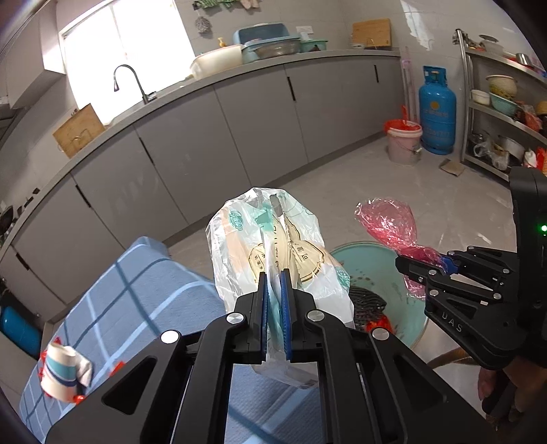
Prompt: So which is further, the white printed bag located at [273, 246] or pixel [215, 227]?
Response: Pixel [215, 227].

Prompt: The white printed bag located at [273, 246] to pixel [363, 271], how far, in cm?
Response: 34.4 cm.

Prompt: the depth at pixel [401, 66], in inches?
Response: 45.4 in.

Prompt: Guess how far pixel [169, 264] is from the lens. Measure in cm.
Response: 32.8 cm.

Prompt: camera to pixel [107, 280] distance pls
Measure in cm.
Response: 32.3 cm.

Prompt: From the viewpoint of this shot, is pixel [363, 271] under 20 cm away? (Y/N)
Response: N.

